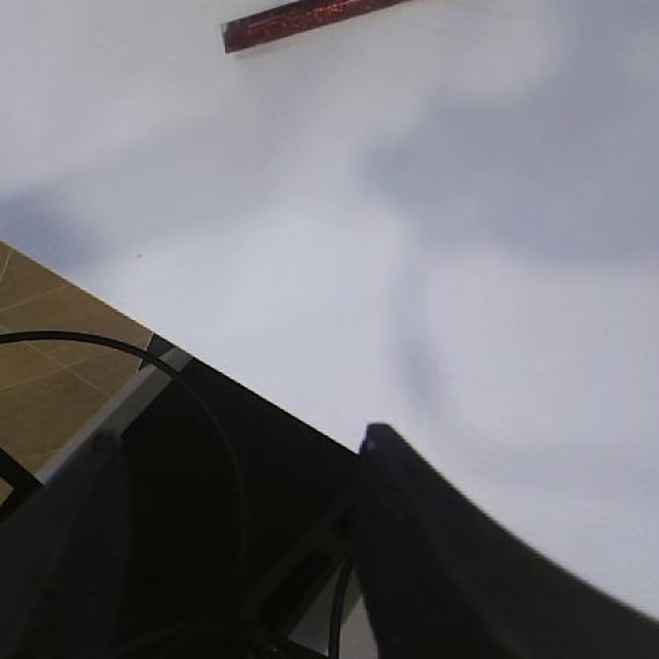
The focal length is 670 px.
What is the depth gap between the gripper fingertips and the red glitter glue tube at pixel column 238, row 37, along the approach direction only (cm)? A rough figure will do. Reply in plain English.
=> The forward distance from the fingertips along the gripper's pointing direction to the red glitter glue tube at pixel column 238, row 37 is 26 cm.
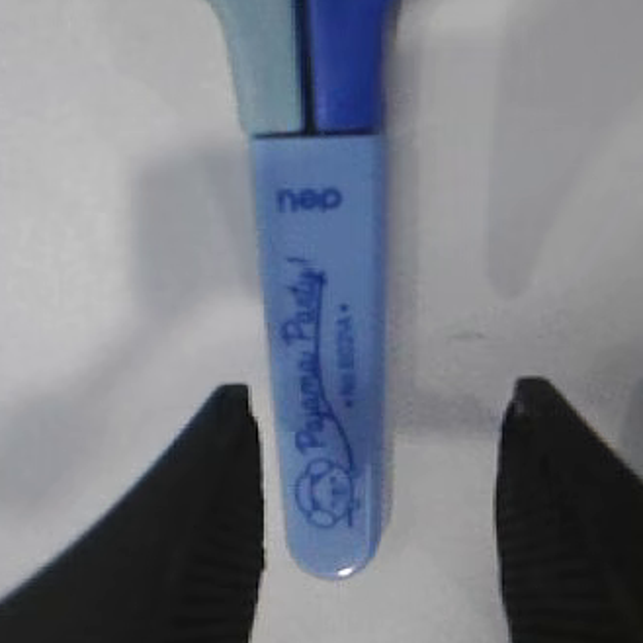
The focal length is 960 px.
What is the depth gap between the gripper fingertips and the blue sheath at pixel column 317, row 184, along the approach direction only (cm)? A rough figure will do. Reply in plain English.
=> The forward distance from the fingertips along the gripper's pointing direction to the blue sheath at pixel column 317, row 184 is 2 cm.
